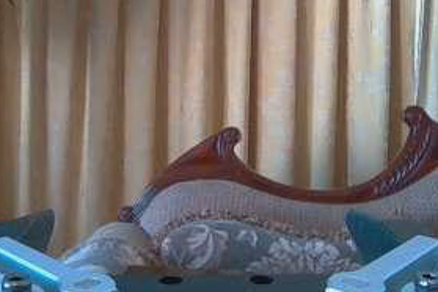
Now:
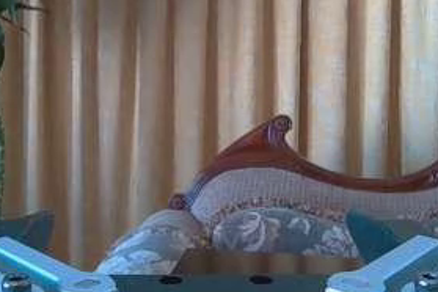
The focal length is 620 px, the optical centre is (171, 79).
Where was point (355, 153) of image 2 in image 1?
[303, 165]
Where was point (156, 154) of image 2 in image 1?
[105, 166]
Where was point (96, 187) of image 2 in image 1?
[44, 200]
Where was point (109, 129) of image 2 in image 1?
[58, 140]
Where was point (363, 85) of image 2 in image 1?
[311, 98]
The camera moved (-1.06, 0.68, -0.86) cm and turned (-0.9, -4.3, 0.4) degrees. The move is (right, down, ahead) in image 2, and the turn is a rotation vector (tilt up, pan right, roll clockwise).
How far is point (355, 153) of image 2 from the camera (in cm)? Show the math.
Match in image 1: (303, 165)
Lens distortion: small
Without the rotation = (303, 165) rotated by (0.9, 4.3, -0.4) degrees = (353, 156)
Parallax in y = 156 - 153 = 3 px, too small to triangulate
Depth by eye ≈ 238.7 cm
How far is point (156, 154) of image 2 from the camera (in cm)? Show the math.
Match in image 1: (105, 166)
Lens distortion: small
Without the rotation = (105, 166) rotated by (0.9, 4.3, -0.4) degrees = (152, 156)
Parallax in x = 152 - 156 = -4 px, too small to triangulate
Depth by eye ≈ 255.7 cm
